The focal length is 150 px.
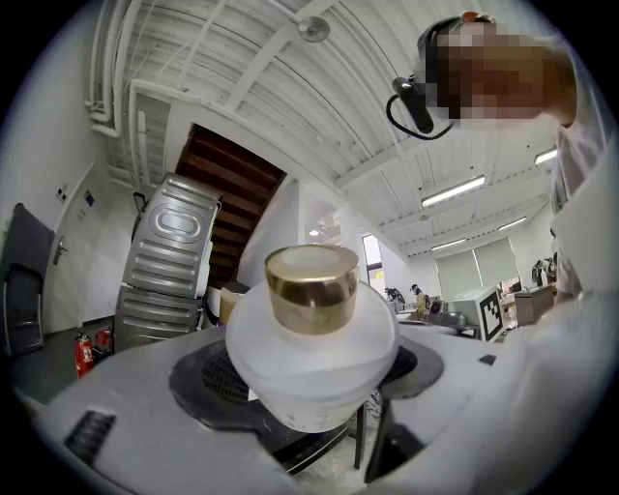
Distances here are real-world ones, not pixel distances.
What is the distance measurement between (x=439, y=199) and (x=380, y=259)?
5172mm

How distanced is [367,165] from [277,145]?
3.946ft

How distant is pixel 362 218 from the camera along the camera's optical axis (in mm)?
2640

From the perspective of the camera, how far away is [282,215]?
1.875 meters

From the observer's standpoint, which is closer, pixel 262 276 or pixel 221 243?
pixel 262 276

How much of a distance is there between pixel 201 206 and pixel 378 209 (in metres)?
2.981

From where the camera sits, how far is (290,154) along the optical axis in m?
1.465

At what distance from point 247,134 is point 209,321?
199.7cm

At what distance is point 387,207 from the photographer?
274.9cm

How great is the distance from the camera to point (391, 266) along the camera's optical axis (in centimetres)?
631.9

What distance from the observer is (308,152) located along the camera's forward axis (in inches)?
65.62

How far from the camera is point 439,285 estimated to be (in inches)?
186.01

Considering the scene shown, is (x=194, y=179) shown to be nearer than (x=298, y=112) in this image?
No

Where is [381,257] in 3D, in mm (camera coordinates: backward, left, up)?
(-6695, -3482, -489)

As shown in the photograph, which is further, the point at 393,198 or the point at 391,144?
the point at 393,198

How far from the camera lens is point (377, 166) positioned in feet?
5.431

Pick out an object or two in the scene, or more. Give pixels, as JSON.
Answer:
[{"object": "bottle", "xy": [313, 363]}]

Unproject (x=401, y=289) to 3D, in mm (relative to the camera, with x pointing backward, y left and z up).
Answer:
(-5750, -4082, -1871)
